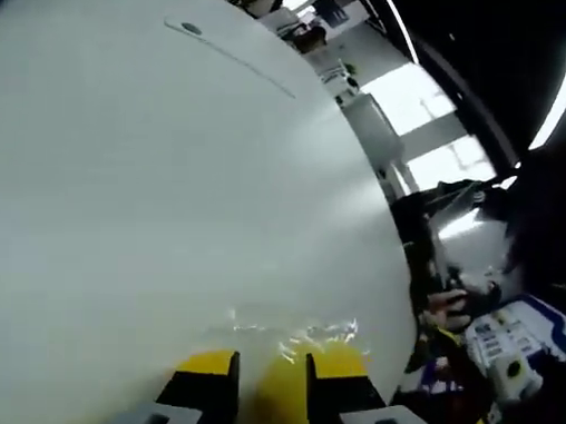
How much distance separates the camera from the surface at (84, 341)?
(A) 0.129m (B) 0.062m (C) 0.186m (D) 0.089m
B

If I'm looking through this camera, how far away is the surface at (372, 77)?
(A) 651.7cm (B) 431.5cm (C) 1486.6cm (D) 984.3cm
B

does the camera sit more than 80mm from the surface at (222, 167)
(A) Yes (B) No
A

